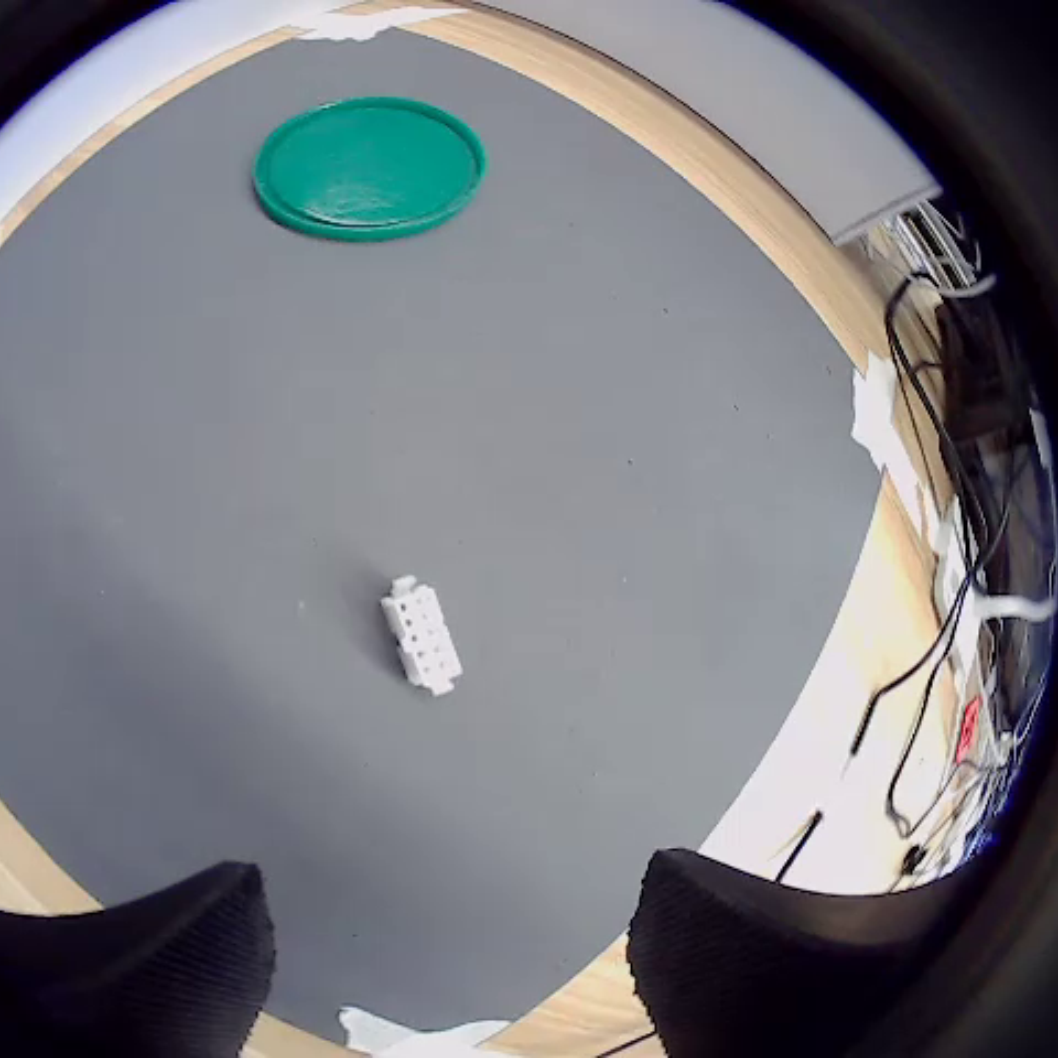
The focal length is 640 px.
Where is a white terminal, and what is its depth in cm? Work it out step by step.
Pixel: (413, 607)
Opposite edges: (400, 577), (442, 693)
Size in the image = sqrt((442 - 400)^2 + (693 - 577)^2) = 123 px
Real size ≈ 3.1 cm
Depth = focal length * real size / size in the image = 640 * 3.1 / 123 = 16.1 cm
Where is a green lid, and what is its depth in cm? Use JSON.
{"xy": [355, 170], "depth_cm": 17.8}
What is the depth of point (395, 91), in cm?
19.0
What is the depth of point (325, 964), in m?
0.155
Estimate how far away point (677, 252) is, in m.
0.205
